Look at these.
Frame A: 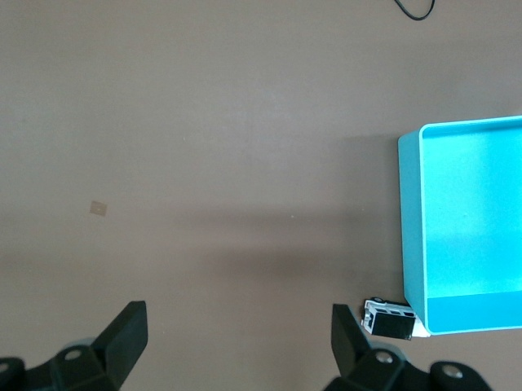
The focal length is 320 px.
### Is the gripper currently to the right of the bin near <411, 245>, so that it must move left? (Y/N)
N

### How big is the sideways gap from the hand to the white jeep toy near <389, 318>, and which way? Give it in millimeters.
right 226 millimetres

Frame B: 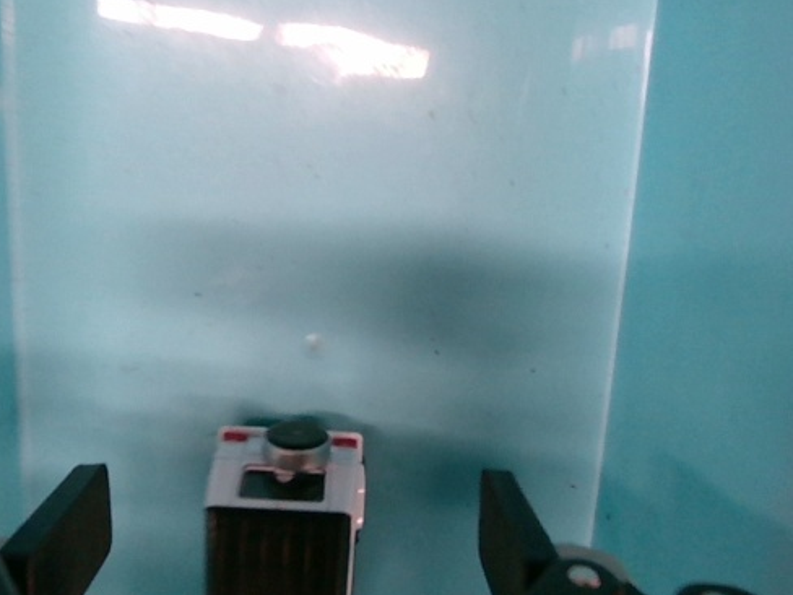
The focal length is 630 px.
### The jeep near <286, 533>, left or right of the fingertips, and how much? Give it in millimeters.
left 5 millimetres

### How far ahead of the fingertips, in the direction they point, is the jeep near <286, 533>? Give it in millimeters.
17 millimetres

